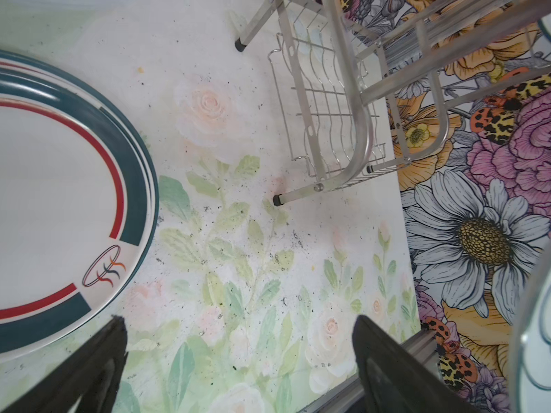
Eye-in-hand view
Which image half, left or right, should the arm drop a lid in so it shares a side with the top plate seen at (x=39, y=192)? Left.
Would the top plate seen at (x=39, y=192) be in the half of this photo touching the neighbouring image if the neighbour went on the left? Yes.
